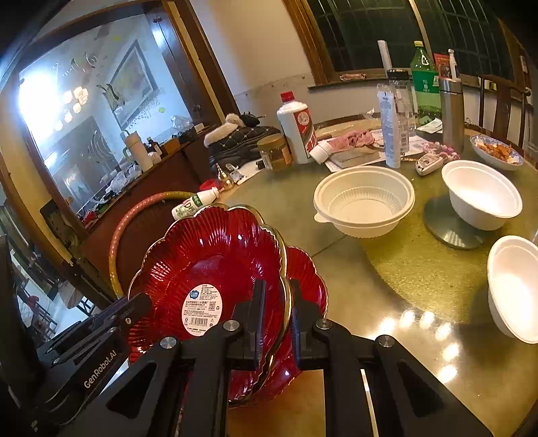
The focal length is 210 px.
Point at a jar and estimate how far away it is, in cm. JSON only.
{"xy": [273, 148], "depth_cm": 46.4}
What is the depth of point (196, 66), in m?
1.165
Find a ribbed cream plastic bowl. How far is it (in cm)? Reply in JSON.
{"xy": [365, 202], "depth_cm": 31.7}
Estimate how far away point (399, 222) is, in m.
0.271
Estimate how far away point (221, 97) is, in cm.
144.6
